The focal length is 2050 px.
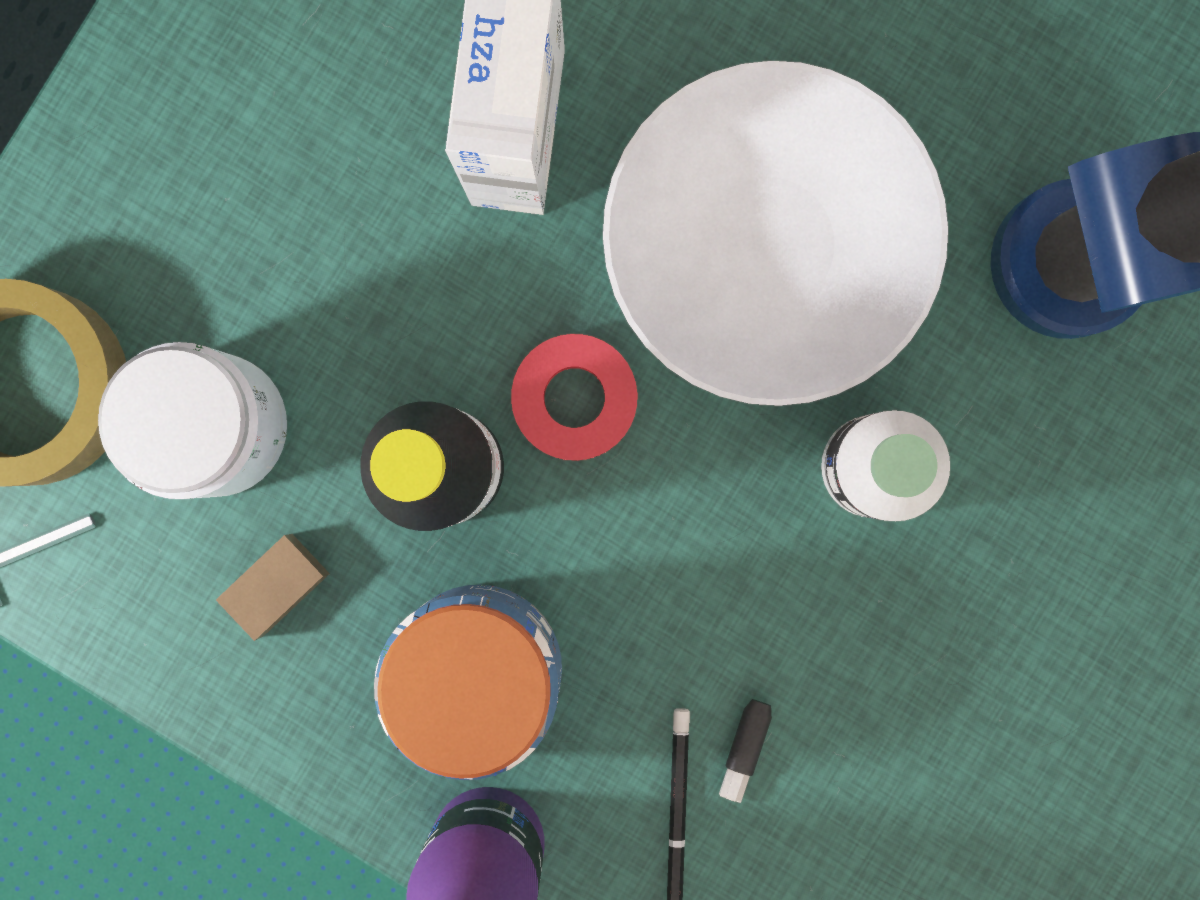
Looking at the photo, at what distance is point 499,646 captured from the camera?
0.961 meters

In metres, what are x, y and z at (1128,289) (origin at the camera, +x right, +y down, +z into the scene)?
(0.230, -0.070, 0.894)

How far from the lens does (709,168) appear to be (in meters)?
1.078

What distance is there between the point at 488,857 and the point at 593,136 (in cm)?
38.7

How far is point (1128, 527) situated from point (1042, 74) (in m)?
0.244

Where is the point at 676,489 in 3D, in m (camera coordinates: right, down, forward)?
(0.040, 0.021, 1.084)

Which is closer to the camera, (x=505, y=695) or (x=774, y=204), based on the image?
(x=505, y=695)

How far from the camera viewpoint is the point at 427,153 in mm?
1086

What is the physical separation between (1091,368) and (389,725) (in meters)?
0.417

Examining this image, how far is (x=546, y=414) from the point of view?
1.065m

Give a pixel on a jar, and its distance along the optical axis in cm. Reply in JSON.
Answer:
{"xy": [469, 682], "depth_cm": 96.0}

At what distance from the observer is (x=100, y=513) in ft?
3.555

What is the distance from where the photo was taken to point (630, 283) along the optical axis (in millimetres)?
1048

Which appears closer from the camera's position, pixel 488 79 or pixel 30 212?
pixel 488 79

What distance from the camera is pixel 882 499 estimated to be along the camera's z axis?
3.241 feet

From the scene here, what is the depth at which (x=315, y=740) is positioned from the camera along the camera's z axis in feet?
3.551

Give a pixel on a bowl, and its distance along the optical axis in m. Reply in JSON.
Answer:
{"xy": [775, 233], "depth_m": 1.081}

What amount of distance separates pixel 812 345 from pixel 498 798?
285mm

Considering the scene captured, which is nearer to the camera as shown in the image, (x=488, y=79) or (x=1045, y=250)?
(x=488, y=79)
